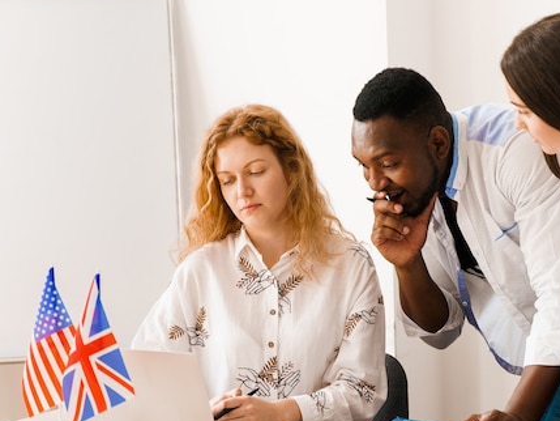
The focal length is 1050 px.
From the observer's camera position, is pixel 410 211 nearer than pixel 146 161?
Yes

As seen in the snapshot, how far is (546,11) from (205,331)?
57.5 inches

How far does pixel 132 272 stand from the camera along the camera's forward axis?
11.1 ft

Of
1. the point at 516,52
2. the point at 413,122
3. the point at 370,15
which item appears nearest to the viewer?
the point at 516,52

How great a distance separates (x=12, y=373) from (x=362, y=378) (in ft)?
5.58

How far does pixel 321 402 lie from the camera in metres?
2.23

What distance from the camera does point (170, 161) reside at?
3410mm

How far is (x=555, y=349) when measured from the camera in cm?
195

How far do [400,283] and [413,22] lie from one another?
3.63ft

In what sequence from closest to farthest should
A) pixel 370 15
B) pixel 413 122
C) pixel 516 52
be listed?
pixel 516 52 → pixel 413 122 → pixel 370 15

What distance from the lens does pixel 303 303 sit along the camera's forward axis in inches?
95.6

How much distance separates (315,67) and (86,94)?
736 mm

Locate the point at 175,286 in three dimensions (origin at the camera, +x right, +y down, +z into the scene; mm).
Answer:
(-247, 181, 2496)

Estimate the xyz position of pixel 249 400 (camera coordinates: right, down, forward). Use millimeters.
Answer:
(-60, 382, 2117)

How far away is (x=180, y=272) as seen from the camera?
2.51m

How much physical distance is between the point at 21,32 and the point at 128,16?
13.4 inches

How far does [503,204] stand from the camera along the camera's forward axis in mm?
2189

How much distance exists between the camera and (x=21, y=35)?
338cm

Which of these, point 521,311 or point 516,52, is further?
point 521,311

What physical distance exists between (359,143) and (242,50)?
139cm

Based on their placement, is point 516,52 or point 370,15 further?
point 370,15

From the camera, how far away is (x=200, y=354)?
2.47 meters

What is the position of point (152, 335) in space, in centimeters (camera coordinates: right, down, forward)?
(-30, 29, 247)
